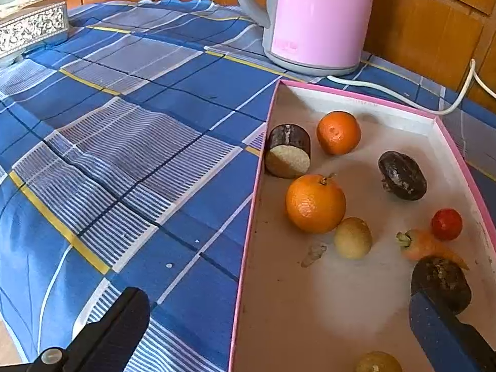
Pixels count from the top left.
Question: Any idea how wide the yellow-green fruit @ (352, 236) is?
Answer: 1.0 in

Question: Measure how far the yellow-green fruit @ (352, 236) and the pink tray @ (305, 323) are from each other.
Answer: 2.4 in

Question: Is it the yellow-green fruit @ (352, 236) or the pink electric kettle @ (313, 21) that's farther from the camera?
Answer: the pink electric kettle

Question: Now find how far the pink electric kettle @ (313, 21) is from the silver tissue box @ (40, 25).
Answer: 18.8 in

